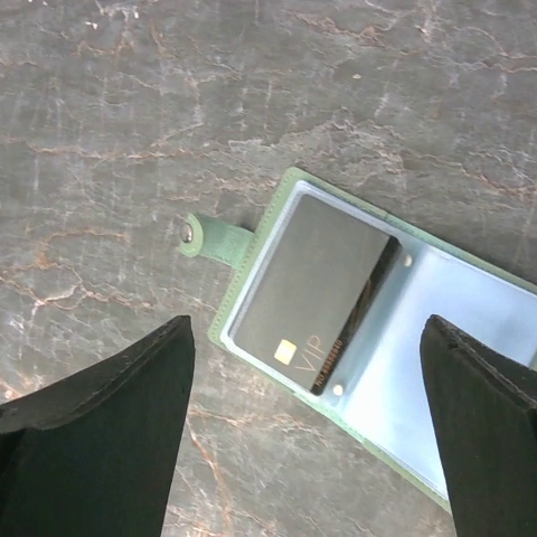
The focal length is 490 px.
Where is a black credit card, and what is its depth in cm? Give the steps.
Position in the image: (332, 260)
Edge pixels: (272, 366), (353, 217)
Apparent span = √((353 - 272)² + (366 - 217)²) = 170 px
Physical span ≈ 8.4 cm
Distance = focal length · physical span / apparent span = 490 · 8.4 / 170 = 24.2 cm
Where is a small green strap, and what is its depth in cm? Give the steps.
Position in the image: (217, 241)
Edge pixels: (183, 233), (249, 248)
Apparent span = √((249 - 183)² + (248 - 233)²) = 68 px
Physical span ≈ 3.7 cm
Distance = focal length · physical span / apparent span = 490 · 3.7 / 68 = 26.7 cm
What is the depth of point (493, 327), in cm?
20.3
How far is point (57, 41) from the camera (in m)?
0.31
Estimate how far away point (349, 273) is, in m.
0.23
